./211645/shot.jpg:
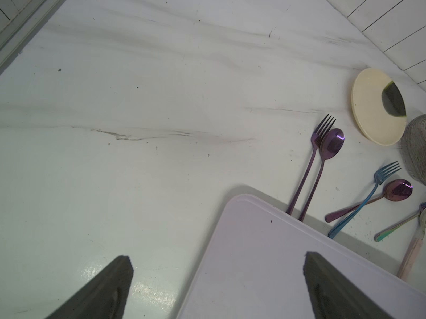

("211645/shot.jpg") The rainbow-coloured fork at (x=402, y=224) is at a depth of 0.385 m.
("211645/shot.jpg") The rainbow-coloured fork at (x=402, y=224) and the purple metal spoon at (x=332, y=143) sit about 0.248 m from each other.
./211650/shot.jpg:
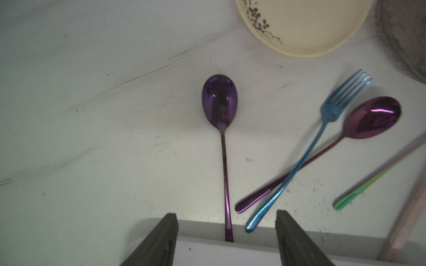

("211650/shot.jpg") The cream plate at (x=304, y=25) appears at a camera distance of 0.164 m.
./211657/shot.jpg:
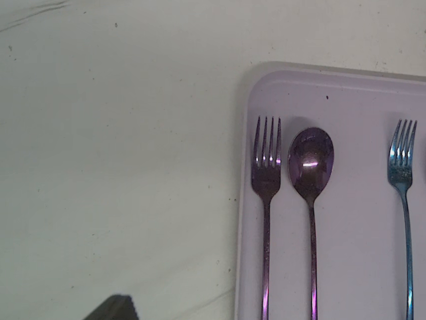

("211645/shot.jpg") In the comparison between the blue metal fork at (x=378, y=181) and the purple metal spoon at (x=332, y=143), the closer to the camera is the purple metal spoon.
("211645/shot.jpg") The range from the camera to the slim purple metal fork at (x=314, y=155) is 0.322 m.
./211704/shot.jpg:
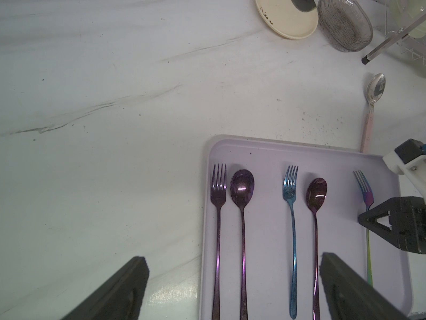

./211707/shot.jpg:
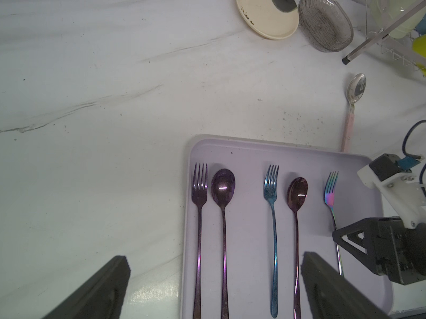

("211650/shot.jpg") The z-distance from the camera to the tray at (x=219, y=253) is 0.180 m.
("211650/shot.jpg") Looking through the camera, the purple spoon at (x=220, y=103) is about 0.157 m away.
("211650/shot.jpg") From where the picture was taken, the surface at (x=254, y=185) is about 0.179 m away.
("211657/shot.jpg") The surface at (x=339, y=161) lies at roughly 0.275 m from the camera.
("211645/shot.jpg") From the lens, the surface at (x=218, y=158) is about 0.266 m away.
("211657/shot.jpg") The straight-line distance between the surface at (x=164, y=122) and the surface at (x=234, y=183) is 0.071 m.
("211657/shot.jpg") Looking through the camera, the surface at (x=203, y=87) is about 0.273 m away.
